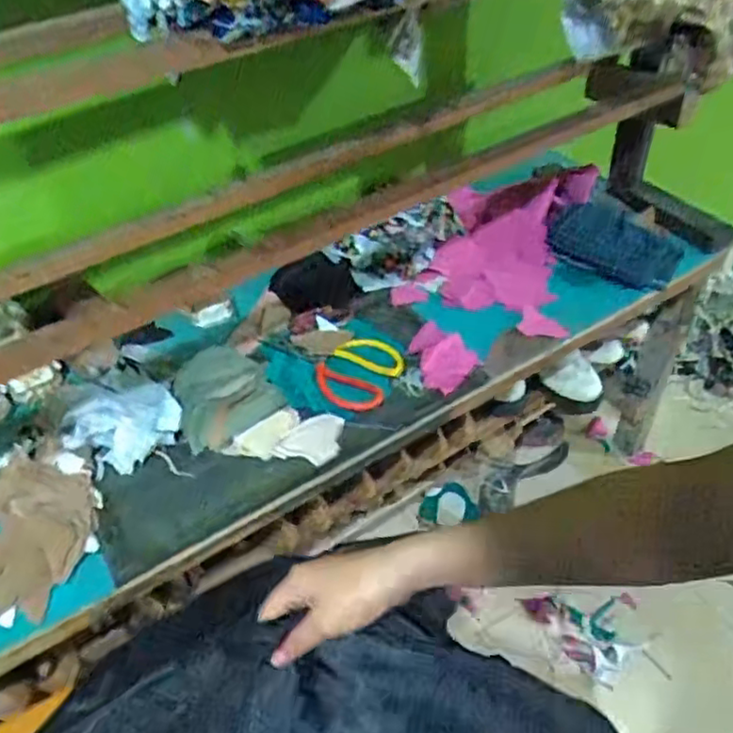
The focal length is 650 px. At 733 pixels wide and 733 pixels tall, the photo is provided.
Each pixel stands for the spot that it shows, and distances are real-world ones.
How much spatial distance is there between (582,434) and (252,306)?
0.870m

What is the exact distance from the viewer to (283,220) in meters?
1.032

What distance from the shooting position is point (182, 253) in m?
1.056

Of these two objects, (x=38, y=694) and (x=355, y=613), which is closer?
(x=355, y=613)

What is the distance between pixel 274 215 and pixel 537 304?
0.430 m

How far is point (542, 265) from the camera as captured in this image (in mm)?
1045

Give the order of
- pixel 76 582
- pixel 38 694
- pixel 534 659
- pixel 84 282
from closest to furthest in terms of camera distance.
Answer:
pixel 76 582, pixel 38 694, pixel 84 282, pixel 534 659

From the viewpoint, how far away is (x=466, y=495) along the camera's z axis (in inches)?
56.60

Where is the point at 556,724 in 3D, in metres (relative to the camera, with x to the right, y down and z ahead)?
(0.136, 0.256, 0.468)

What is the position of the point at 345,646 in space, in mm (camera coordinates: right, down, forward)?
(-15, 200, 465)

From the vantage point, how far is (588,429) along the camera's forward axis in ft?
4.950

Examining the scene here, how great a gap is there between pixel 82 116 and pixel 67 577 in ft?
1.961

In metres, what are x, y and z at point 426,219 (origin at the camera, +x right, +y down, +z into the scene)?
(0.096, -0.237, 1.052)

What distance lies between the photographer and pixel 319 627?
0.443 m

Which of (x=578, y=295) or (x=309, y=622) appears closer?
(x=309, y=622)

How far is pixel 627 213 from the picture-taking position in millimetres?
1077

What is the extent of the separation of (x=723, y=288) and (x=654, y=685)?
3.262 feet

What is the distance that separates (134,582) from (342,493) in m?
0.347

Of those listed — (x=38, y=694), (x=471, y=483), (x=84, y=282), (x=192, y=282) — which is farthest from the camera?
(x=471, y=483)

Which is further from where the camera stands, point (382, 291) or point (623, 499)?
point (382, 291)

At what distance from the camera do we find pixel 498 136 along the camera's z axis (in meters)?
1.020

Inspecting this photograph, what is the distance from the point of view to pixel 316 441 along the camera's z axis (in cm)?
83.4

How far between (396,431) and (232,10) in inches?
20.33
